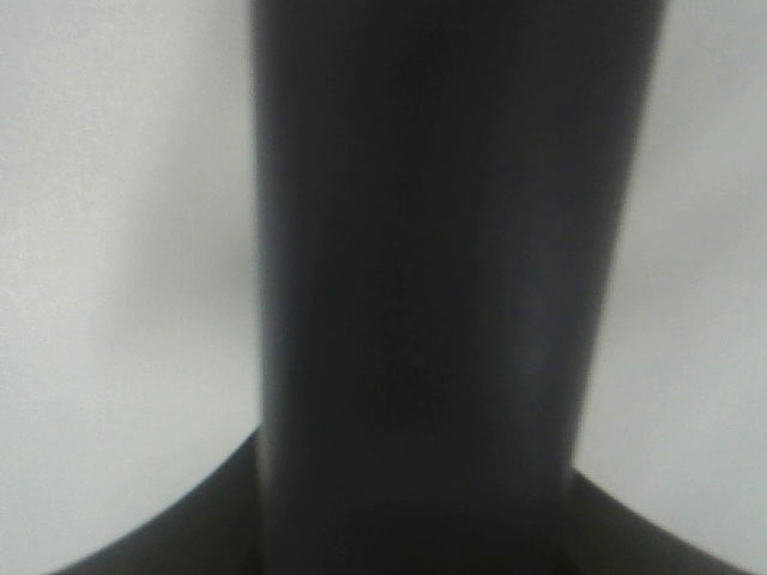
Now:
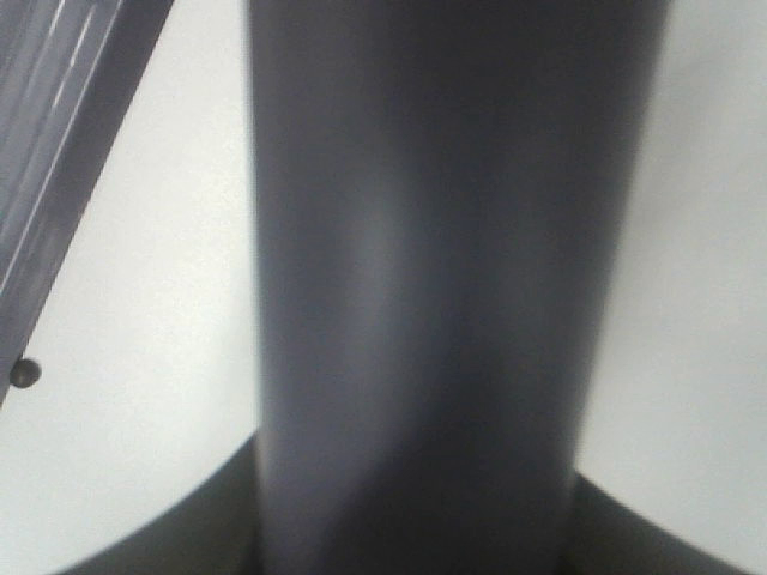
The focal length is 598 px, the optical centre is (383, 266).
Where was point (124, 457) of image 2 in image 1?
out of view
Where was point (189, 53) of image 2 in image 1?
out of view
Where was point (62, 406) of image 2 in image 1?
out of view
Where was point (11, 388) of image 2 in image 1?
out of view
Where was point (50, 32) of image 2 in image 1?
out of view
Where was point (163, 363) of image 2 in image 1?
out of view
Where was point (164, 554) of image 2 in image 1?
on the gripper
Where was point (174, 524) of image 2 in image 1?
on the gripper
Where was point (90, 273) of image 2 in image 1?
out of view
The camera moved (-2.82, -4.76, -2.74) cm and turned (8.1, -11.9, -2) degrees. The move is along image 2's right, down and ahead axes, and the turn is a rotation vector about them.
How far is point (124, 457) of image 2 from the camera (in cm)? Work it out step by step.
In image 1: out of view, so can't triangulate
Estimated depth ≈ 18.8 cm
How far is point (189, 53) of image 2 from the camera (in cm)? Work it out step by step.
In image 1: out of view, so can't triangulate
Estimated depth ≈ 15.9 cm
